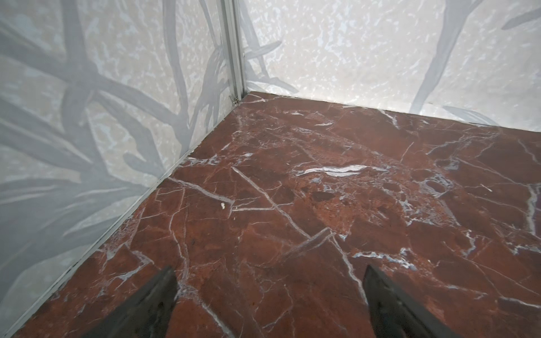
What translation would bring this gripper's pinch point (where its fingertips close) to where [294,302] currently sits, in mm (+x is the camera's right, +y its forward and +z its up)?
(21, 65, -55)

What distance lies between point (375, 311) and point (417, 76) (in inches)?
16.27

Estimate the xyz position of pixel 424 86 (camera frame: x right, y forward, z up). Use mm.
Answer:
(290, 356, 144)

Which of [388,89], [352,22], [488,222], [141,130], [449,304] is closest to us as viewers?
[449,304]

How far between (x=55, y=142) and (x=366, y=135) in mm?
405

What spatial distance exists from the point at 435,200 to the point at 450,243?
52mm

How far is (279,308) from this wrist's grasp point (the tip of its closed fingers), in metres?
0.086

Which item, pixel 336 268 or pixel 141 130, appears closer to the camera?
pixel 336 268

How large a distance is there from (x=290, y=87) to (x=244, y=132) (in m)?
0.191

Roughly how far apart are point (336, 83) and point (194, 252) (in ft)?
1.303

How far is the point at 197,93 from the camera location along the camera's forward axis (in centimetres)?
37.6

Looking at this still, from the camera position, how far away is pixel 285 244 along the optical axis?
7.63 inches

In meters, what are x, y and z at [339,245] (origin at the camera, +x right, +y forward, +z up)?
(0.070, 0.191, -0.073)

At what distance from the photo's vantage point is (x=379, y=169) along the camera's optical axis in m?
0.262

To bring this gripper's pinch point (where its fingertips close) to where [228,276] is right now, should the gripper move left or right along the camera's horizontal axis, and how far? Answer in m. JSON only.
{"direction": "left", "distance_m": 0.038}

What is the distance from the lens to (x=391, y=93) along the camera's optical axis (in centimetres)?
38.3

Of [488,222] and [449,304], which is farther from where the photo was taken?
[488,222]

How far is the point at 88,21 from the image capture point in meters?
0.206

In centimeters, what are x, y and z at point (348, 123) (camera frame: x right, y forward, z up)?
(14.1, 34.0, 7.5)

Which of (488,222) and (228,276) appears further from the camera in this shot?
(488,222)

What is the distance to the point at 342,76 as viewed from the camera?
1.302 feet

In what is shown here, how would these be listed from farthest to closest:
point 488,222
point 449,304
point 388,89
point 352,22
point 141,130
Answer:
point 388,89, point 352,22, point 141,130, point 488,222, point 449,304

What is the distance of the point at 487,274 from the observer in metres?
0.169

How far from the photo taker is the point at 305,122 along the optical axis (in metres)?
0.347

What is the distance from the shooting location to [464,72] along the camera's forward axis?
0.326 m

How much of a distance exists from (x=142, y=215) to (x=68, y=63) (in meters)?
0.167

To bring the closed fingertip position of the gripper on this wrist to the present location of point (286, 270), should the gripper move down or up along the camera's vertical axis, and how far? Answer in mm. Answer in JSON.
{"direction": "down", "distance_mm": 38}
